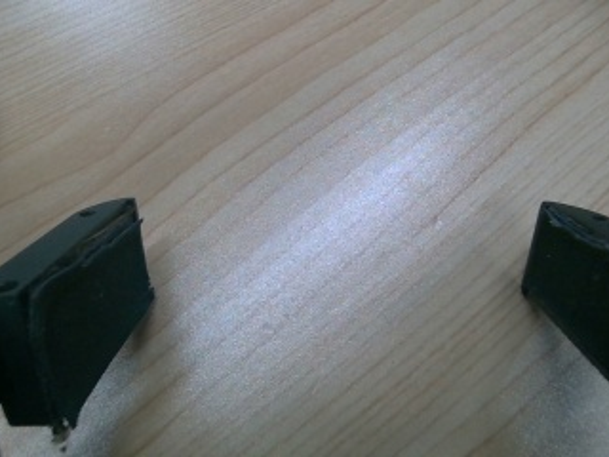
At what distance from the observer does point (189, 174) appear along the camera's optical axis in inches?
4.39

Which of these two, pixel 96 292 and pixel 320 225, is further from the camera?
pixel 320 225

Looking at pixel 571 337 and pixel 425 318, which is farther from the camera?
pixel 425 318

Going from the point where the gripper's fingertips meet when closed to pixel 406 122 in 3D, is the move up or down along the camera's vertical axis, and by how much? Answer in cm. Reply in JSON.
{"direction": "up", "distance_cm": 3.3}

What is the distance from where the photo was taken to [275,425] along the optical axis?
8.9cm

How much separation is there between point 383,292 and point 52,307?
69 mm

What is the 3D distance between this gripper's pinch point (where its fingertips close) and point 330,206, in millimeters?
9

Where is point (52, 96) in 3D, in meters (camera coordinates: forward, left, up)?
(0.121, 0.074, 0.039)

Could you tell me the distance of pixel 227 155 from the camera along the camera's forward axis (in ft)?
0.37

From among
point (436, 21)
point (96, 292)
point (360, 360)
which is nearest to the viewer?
point (96, 292)

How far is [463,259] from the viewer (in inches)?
4.08

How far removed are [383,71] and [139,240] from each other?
0.288ft

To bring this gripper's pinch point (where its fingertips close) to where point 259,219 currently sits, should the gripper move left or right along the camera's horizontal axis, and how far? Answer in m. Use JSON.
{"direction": "left", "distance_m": 0.022}

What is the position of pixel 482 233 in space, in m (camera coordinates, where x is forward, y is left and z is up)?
(0.106, -0.046, -0.001)

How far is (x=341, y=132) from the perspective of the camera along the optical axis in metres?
0.12

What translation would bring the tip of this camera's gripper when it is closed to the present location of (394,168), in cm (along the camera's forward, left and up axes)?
(0.2, -1.4, 1.9)

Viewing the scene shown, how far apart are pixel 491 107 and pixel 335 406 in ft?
0.31

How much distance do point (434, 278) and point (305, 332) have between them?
1.36 inches

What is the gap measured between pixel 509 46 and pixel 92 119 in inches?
5.12

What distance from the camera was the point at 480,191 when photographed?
0.11 meters

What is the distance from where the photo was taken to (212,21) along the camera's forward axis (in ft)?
0.44

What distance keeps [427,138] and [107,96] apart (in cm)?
9.4

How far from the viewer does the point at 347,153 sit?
0.377 feet

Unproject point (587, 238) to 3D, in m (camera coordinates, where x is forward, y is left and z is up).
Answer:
(0.072, -0.050, -0.002)

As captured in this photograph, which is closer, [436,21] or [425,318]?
[425,318]

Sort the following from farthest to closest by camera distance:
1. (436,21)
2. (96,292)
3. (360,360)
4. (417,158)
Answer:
(436,21), (417,158), (360,360), (96,292)

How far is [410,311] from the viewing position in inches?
3.88
